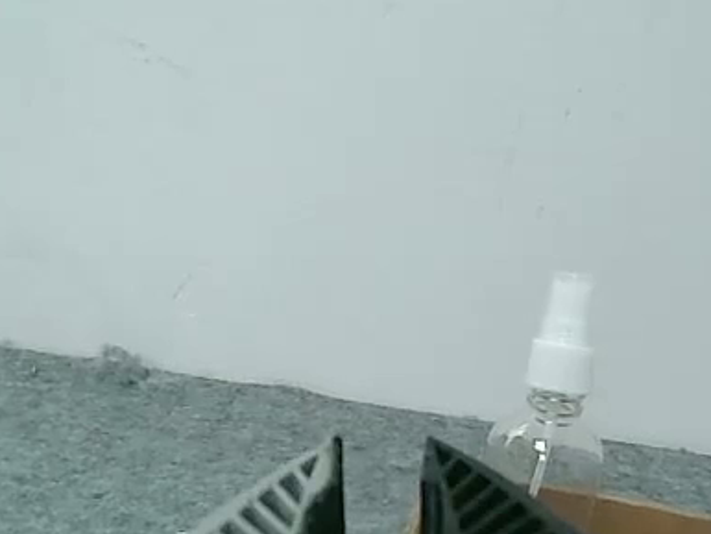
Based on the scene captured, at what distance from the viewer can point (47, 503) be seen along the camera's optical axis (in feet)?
1.251

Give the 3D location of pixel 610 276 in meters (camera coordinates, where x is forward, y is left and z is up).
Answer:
(0.458, -0.143, -0.005)

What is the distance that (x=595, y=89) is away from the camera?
1.412 ft

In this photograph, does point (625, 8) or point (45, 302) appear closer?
point (625, 8)

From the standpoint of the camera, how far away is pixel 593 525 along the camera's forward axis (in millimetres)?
324

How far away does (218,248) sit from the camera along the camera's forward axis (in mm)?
489

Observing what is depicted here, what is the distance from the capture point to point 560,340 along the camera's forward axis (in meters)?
0.279

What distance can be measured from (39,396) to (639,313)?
33.7 centimetres

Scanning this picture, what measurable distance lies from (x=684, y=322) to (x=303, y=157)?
0.765ft

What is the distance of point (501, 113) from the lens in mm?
442

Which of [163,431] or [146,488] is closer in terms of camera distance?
[146,488]

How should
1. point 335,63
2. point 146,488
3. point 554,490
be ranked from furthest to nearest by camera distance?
1. point 335,63
2. point 146,488
3. point 554,490

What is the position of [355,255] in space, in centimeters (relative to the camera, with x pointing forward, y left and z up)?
(47.7, 0.0, 0.6)

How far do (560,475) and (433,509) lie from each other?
183 millimetres

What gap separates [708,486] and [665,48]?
0.777 ft

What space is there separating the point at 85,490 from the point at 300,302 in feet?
0.517

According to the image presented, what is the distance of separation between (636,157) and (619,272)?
0.064 m

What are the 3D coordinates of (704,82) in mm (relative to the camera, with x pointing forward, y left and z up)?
(421, -179, 95)

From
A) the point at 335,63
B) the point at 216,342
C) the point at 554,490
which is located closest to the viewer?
the point at 554,490

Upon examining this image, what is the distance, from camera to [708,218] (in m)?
0.440

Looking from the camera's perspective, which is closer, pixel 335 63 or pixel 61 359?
pixel 335 63

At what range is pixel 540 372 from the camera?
11.06 inches

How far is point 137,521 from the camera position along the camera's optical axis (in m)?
0.374
